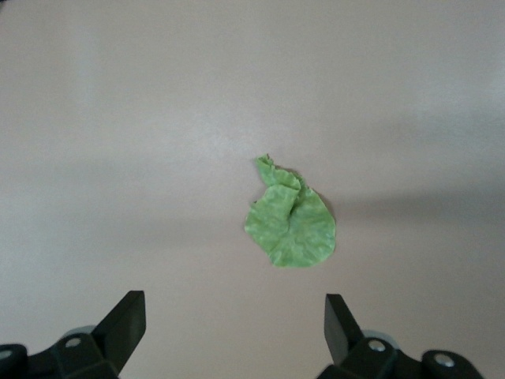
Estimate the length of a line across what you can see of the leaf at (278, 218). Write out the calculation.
Real span ≈ 10.1 cm
Endpoints: (253, 240), (313, 190)
Span in the image = sqrt((313 - 253)^2 + (240 - 190)^2) = 78 px
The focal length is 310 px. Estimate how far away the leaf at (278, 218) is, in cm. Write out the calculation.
Distance = focal length * real span / span in the image = 310 * 10.1 / 78 = 40.1 cm
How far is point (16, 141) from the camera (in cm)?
45.9
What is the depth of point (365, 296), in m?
0.379
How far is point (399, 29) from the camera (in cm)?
32.0
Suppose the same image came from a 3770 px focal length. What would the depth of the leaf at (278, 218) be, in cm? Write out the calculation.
Distance = focal length * real span / span in the image = 3770 * 10.1 / 78 = 488.2 cm
